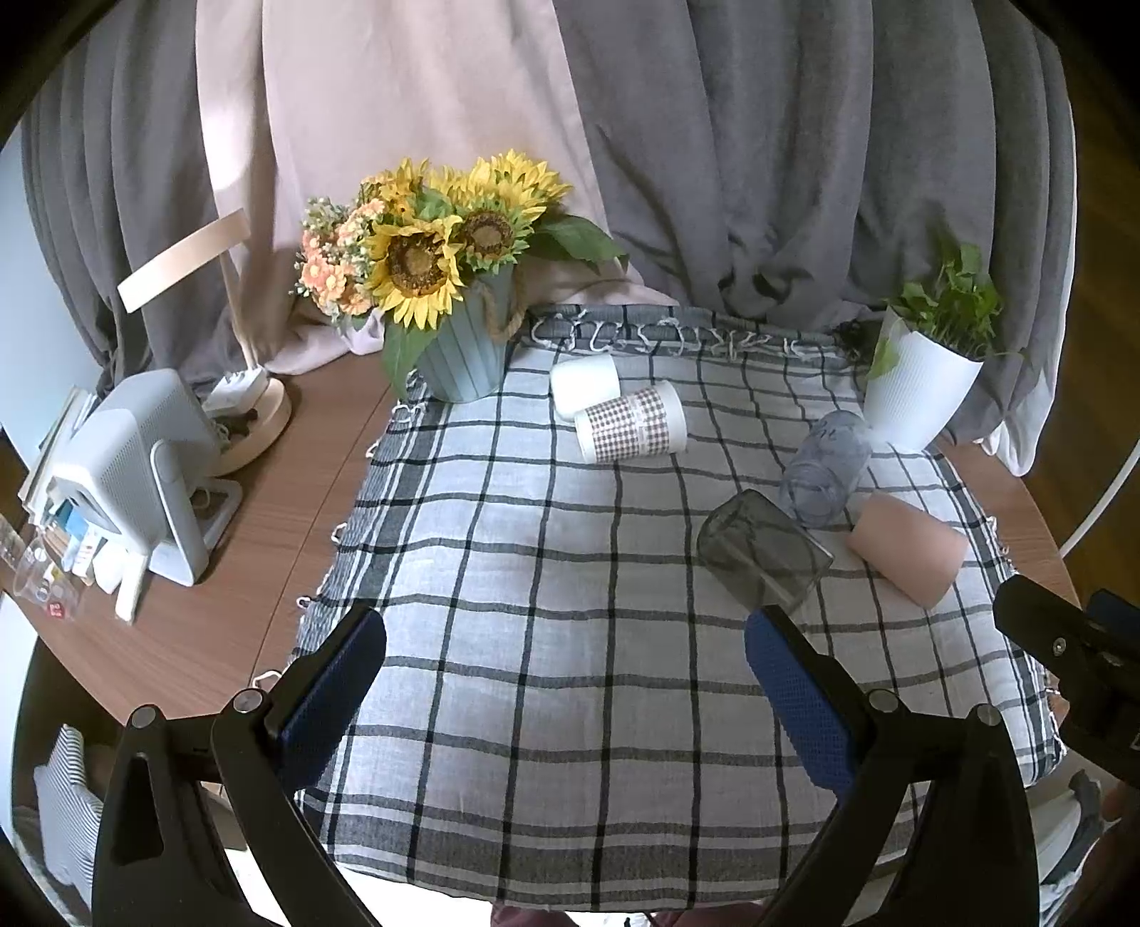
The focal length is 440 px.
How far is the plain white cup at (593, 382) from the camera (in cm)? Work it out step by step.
Real size ≈ 6.8 cm
Edges: (552, 394), (618, 376)
Size in pixels = √((618 - 552)² + (394 - 376)²) = 68 px
Depth = focal length × real size / size in pixels = 440 × 6.8 / 68 = 44.0 cm
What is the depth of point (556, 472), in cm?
41.7
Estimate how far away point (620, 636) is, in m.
0.305
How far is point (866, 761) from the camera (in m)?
0.048
